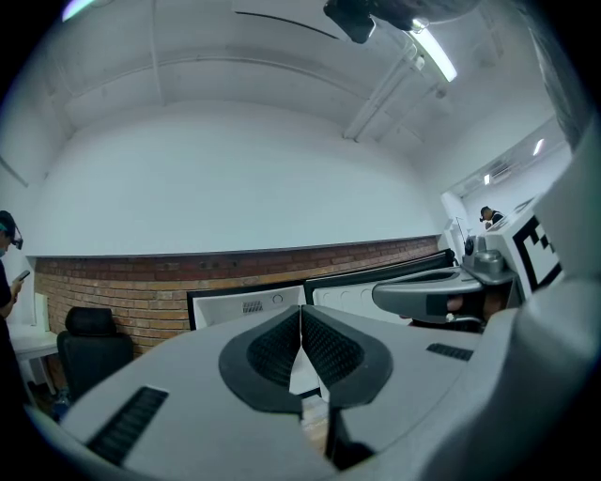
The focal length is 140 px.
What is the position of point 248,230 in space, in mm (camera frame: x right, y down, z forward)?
(-297, -48, 775)

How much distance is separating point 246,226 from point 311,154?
903 millimetres

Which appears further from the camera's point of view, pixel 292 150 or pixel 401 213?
pixel 401 213

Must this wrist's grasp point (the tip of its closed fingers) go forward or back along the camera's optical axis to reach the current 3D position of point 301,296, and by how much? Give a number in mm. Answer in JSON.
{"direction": "forward", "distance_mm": 370}

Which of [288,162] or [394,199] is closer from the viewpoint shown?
[288,162]

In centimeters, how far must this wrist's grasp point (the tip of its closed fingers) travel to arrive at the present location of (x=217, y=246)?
73.2

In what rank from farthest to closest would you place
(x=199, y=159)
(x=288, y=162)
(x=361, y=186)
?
(x=361, y=186) → (x=288, y=162) → (x=199, y=159)

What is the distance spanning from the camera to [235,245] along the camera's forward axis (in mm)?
724

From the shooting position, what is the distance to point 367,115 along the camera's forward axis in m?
1.34

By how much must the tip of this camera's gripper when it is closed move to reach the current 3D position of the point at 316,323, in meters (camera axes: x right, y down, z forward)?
(0.003, 0.003, -0.024)

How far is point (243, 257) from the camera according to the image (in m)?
0.84

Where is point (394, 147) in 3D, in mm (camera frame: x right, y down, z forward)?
(1728, -1677, 2055)

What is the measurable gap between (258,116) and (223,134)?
47.3cm

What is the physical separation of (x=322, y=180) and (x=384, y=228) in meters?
0.74

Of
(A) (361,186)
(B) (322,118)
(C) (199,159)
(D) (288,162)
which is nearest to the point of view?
(C) (199,159)

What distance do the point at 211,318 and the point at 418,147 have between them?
147.71 inches

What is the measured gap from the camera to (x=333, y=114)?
1.48 m

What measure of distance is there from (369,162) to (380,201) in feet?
1.96

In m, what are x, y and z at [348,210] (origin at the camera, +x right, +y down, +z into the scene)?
(0.396, -0.232, 1.120)

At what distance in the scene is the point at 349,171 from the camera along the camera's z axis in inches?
51.45

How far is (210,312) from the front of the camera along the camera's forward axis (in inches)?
17.67

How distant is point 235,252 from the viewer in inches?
29.10

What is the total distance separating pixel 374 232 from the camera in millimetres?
1162

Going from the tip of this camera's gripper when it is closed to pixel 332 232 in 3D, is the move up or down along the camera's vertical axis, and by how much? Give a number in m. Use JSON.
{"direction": "up", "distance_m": 0.100}

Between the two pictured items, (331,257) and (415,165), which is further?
(415,165)

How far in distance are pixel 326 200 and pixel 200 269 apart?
979 millimetres

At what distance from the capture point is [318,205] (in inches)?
40.08
